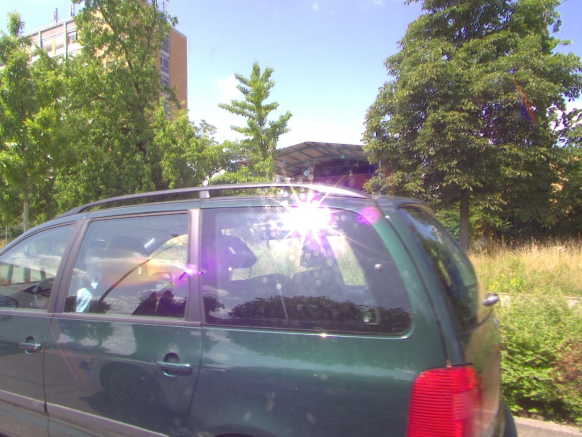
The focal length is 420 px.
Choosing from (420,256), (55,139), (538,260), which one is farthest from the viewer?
(538,260)

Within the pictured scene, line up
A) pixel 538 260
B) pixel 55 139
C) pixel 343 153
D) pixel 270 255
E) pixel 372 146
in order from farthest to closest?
pixel 343 153 > pixel 372 146 > pixel 538 260 > pixel 55 139 > pixel 270 255

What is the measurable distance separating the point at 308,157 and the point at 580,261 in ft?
129

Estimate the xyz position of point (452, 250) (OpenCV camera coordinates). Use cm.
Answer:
(70, 14, 190)

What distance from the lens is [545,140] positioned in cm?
1524

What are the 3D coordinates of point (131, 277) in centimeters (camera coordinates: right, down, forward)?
(-101, 36, 255)

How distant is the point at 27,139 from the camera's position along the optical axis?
7.70 m

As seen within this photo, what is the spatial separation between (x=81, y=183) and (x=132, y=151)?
3468mm

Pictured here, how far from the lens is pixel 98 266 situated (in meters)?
2.62

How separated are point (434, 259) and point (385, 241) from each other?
185mm

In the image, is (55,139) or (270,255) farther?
(55,139)

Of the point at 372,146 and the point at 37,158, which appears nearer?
the point at 37,158

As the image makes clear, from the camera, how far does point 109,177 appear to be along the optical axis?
19.3 meters

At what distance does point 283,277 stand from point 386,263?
774 mm

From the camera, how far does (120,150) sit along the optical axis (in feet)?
64.8

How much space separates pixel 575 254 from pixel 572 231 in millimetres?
9271

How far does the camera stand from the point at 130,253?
248 centimetres

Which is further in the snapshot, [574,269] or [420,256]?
[574,269]

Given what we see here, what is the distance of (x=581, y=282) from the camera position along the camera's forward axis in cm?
980

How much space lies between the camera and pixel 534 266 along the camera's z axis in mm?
11599

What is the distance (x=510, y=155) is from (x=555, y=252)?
308cm

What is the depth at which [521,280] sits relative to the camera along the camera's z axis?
9577 millimetres

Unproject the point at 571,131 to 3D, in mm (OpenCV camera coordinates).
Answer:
(11684, -3475, 19023)
